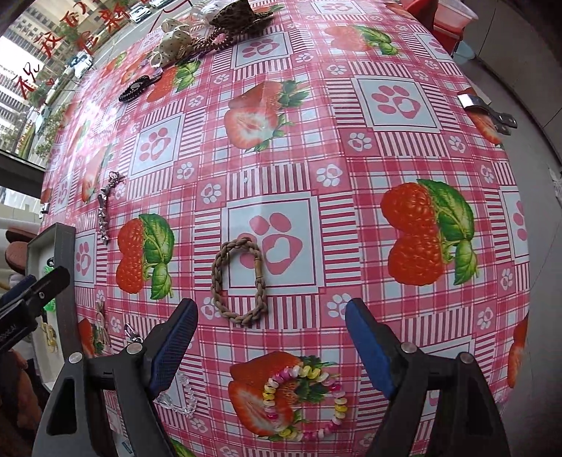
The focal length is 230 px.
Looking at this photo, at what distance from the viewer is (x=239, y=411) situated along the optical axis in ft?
0.464

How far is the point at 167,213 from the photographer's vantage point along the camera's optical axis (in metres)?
0.193

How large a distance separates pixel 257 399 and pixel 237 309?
7.8 centimetres

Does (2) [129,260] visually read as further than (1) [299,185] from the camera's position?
Yes

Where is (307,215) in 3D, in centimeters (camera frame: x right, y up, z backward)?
(2.0, 0.9, -16.6)

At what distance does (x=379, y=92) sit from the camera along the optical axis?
0.176 m

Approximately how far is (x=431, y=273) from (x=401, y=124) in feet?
0.418

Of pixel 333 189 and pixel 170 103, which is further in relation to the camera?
pixel 170 103

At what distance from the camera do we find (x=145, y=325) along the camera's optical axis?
6.91 inches

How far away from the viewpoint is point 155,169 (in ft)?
0.686

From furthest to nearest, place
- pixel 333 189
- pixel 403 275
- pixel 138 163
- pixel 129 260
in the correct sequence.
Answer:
pixel 138 163 → pixel 129 260 → pixel 333 189 → pixel 403 275

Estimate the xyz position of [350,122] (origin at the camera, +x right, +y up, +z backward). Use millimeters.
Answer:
(60, 92, -174)

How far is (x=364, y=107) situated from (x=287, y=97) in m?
0.073

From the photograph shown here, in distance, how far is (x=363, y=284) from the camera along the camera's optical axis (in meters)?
0.147

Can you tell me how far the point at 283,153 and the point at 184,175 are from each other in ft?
0.312

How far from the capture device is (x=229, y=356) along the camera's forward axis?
0.508 feet

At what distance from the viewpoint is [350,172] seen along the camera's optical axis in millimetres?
164
